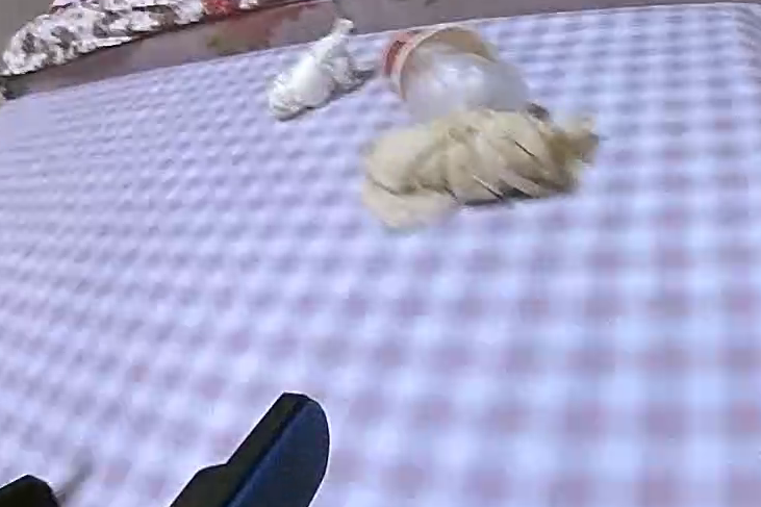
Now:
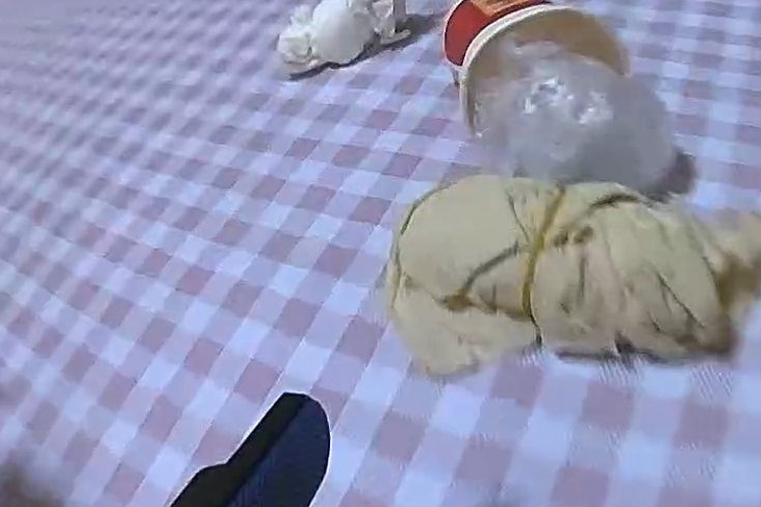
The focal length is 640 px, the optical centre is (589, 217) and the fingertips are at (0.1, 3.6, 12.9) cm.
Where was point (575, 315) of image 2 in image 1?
[471, 173]
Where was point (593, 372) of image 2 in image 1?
[487, 212]
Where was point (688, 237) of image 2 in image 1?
[527, 121]
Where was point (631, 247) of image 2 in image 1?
[496, 128]
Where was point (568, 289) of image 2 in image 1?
[465, 160]
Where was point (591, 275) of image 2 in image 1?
[477, 150]
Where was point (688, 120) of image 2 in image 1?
[547, 91]
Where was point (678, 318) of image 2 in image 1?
[527, 161]
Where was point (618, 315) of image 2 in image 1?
[493, 166]
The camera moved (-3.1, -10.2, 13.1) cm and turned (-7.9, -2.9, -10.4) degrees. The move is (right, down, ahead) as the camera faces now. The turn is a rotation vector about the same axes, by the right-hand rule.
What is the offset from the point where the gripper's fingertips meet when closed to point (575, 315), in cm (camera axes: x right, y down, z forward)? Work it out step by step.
Match in image 1: (471, 173)
Lens distortion: small
Without the rotation = (471, 173) rotated by (7.9, 2.9, 10.4) degrees = (520, 66)
Parallax in y = 66 − 315 = -249 px
Pixels from centre = 66 − 217 = -151 px
Depth = (focal length × move down − pixels from centre × move ahead) / parallax = (640 × (-10.2) − (-151) × 13.1) / (-249) = (-6528 − (-1978.1)) / (-249) = -4549.9 / (-249) = 18.3 cm
Right of the camera = (x − centre x) × depth / focal length = (575 − 589) × 18.3 / 640 = -0.4 cm
Down from the camera = (y − centre y) × depth / focal length = (315 − 217) × 18.3 / 640 = 2.8 cm
From the fingertips = (right, down, depth) − fingertips = (-0.4, 2.8, 18.3) − (0.1, 3.6, 12.9) = (-0.5, -0.8, 5.4) cm
If I closed now, would that point be between the fingertips? no
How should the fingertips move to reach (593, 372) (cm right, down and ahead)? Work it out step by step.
Match in image 1: (487, 212)
Lens distortion: small
Without the rotation = (487, 212) rotated by (7.9, 2.9, 10.4) degrees = (529, 108)
Parallax in y = 108 − 372 = -264 px
Pixels from centre = 108 − 217 = -109 px
Depth = (focal length × move down − pixels from centre × move ahead) / parallax = (640 × (-10.2) − (-109) × 13.1) / (-264) = (-6528 − (-1427.9)) / (-264) = -5100.1 / (-264) = 19.3 cm
Right of the camera = (x − centre x) × depth / focal length = (593 − 589) × 19.3 / 640 = 0.1 cm
Down from the camera = (y − centre y) × depth / focal length = (372 − 217) × 19.3 / 640 = 4.7 cm
From the fingertips = (right, down, depth) − fingertips = (0.1, 4.7, 19.3) − (0.1, 3.6, 12.9) = (0.0, 1.1, 6.4) cm
If I closed now, would that point be between the fingertips? no
